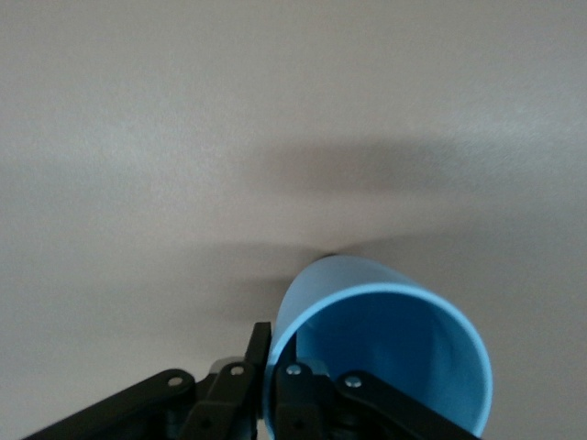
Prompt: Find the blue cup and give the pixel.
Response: (384, 348)

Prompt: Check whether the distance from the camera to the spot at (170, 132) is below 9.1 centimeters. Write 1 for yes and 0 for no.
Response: 0

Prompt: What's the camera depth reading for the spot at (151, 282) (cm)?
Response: 21.1 centimeters

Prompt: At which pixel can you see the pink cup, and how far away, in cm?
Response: not in frame

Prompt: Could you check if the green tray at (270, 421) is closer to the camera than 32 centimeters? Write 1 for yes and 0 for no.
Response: can't see any green tray

